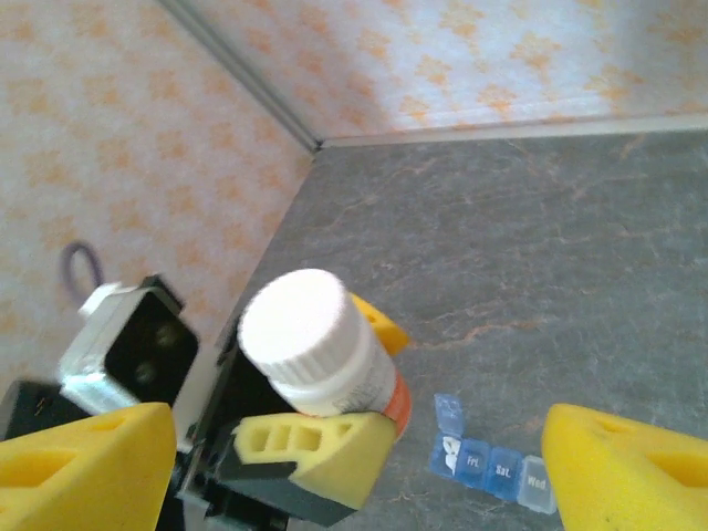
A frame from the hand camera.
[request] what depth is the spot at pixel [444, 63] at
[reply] The spot at pixel [444, 63] sits about 0.578 metres away.
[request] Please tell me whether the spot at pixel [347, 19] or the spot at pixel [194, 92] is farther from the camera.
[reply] The spot at pixel [194, 92] is the more distant one.
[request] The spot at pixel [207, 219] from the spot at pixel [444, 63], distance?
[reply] roughly 0.485 metres
